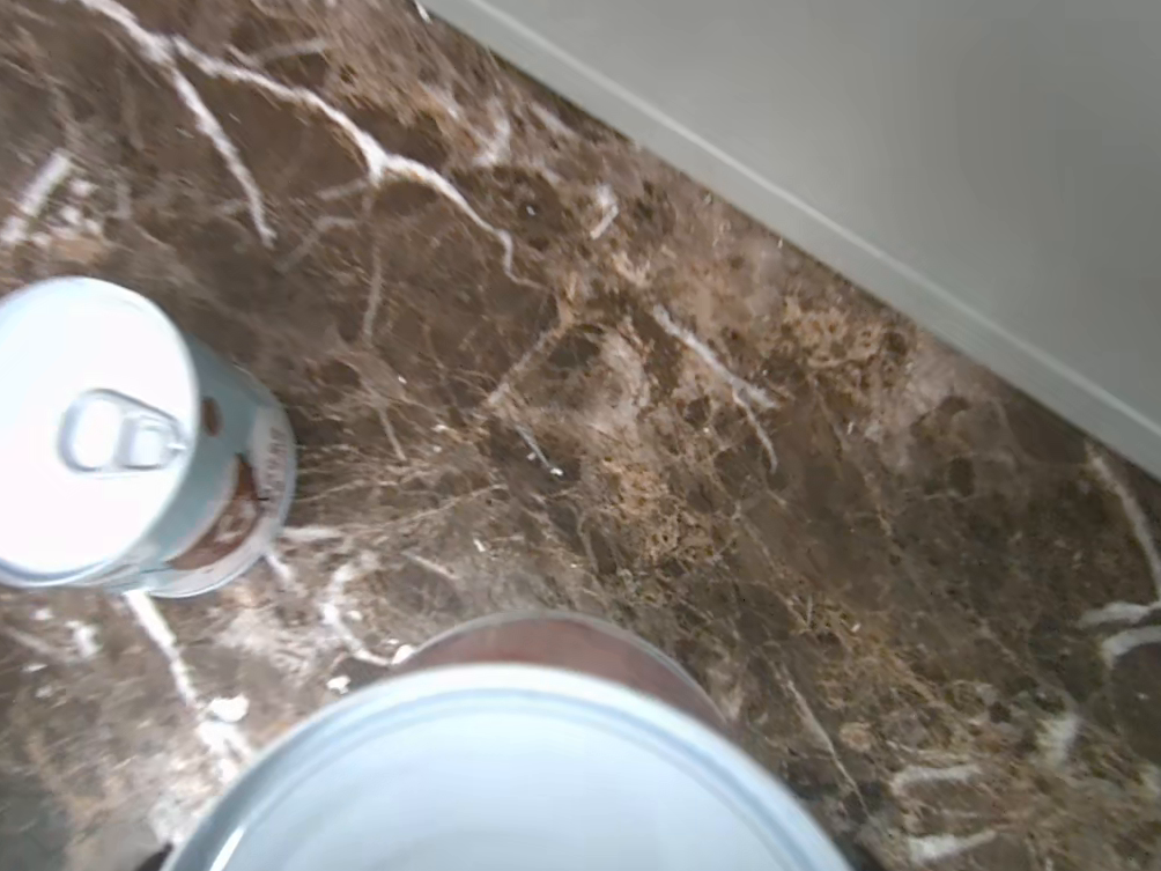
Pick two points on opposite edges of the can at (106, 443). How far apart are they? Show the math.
Real size ≈ 7.2 cm
Endpoints: (97, 585), (117, 286)
Size in the image = √((117 - 97)² + (585 - 286)²) = 300 px
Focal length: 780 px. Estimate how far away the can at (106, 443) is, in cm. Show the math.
Depth = focal length · real size / size in the image = 780 · 7.2 / 300 = 18.7 cm
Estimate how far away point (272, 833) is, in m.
0.07
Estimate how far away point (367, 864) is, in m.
0.07
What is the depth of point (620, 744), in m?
0.07
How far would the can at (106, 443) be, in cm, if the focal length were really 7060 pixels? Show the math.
Depth = focal length · real size / size in the image = 7060 · 7.2 / 300 = 169.4 cm
